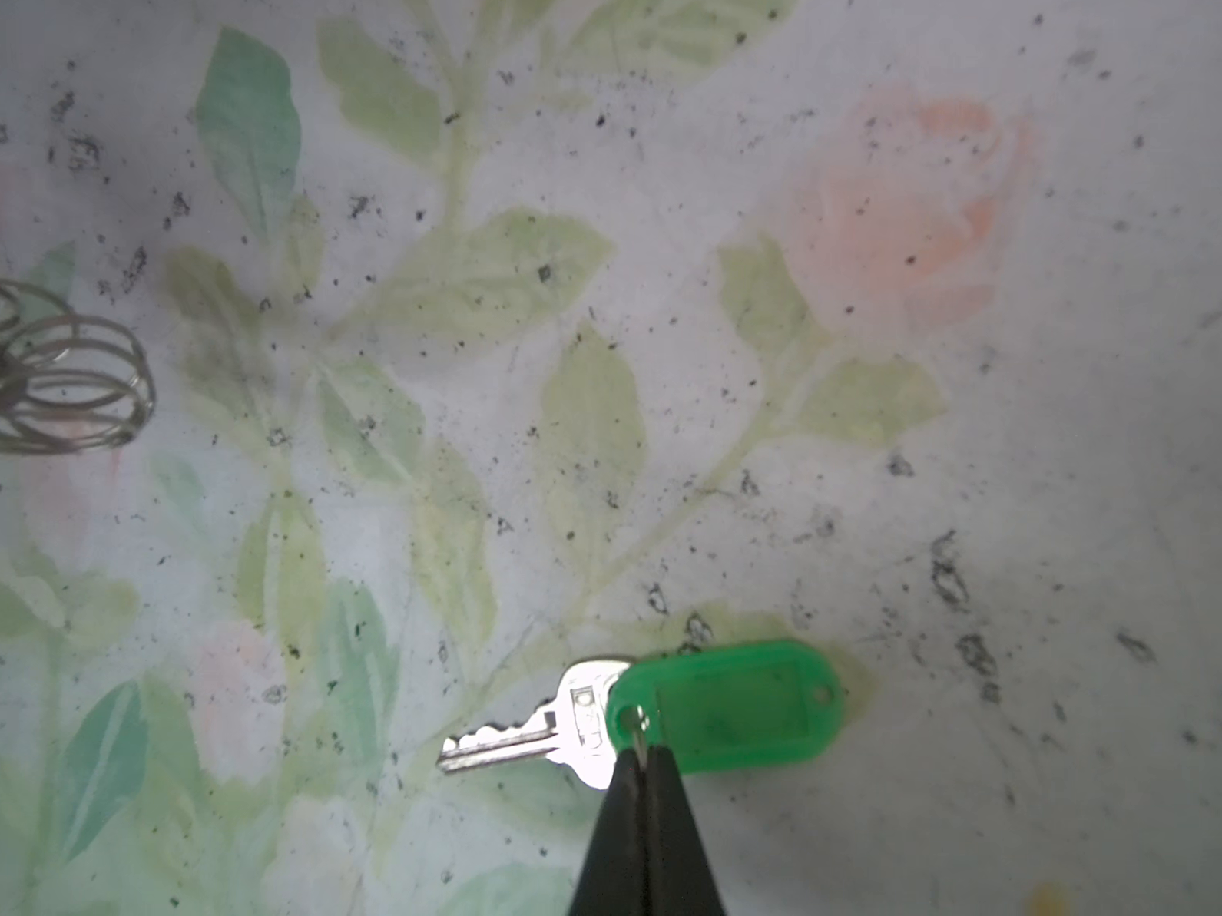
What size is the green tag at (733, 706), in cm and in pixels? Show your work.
Real size ≈ 5.0 cm
Edges: (606, 719), (842, 696)
Apparent size = √((842 − 606)² + (719 − 696)²) = 237 px
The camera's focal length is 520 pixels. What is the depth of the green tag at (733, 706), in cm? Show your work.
Distance from the camera = focal length × real size / apparent size = 520 × 5.0 / 237 = 11.0 cm
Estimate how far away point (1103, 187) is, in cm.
9.7
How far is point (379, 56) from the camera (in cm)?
12.7
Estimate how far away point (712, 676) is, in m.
0.109
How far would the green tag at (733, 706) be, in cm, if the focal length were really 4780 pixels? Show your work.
Distance from the camera = focal length × real size / apparent size = 4780 × 5.0 / 237 = 100.8 cm
